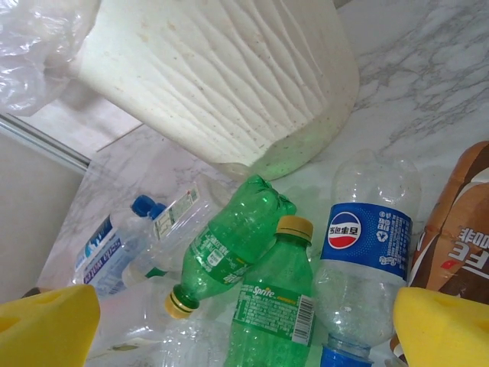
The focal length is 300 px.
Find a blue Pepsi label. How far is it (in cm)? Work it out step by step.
Position in the image: (369, 235)
Edge pixels: (363, 265), (378, 205)
Span in pixels = √((378 − 363)² + (265 − 205)²) = 62 px
Physical span ≈ 4.0 cm
Depth = focal length × physical span ÷ span in pixels = 300 × 4.0 ÷ 62 = 19.4 cm
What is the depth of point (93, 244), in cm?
43.3
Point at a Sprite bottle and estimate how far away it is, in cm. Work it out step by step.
Position in the image: (234, 238)
Edge pixels: (169, 314), (276, 192)
Span in pixels = √((276 − 169)² + (314 − 192)²) = 162 px
Physical span ≈ 15.7 cm
Depth = focal length × physical span ÷ span in pixels = 300 × 15.7 ÷ 162 = 29.1 cm
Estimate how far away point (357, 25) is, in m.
0.386
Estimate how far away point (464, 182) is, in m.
0.170
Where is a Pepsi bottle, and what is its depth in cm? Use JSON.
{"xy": [361, 274], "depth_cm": 18.6}
